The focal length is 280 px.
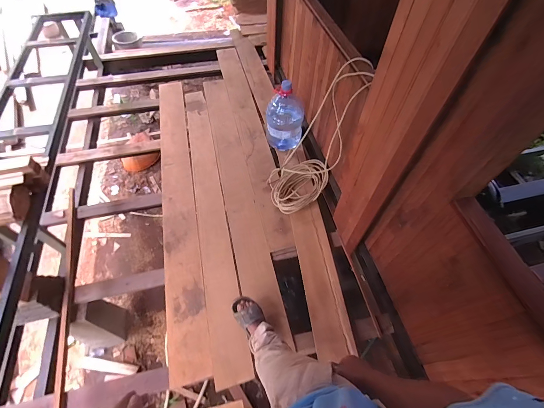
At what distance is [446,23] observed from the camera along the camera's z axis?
64.6 centimetres

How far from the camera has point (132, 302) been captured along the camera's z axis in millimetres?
2107

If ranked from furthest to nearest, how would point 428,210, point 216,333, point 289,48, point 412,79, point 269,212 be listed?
point 289,48 → point 269,212 → point 216,333 → point 428,210 → point 412,79

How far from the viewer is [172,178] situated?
1.817 m

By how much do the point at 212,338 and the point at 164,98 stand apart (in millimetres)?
1844

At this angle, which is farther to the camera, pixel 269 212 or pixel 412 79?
pixel 269 212

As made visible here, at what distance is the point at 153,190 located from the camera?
8.764 ft

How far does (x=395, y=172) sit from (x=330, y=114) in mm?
617

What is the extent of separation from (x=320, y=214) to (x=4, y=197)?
1.490m

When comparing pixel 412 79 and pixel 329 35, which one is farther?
pixel 329 35

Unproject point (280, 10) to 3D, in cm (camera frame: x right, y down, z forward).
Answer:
(5.7, -130.6, 187.8)

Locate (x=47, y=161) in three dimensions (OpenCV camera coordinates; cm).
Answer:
(-110.1, -20.9, 136.3)

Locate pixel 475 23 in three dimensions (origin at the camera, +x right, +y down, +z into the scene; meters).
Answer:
(0.424, -0.375, 0.578)

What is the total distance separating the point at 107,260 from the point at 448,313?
243.0 centimetres

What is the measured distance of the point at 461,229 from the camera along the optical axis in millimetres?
812

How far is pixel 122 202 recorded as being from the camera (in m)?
1.819

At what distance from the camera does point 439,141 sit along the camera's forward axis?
0.805 metres

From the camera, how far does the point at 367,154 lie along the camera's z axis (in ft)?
3.733

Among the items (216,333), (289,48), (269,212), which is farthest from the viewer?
(289,48)

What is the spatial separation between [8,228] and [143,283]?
77.8 centimetres

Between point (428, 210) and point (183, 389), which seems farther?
point (183, 389)

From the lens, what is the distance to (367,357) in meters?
1.394

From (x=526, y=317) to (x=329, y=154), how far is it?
1.128 metres
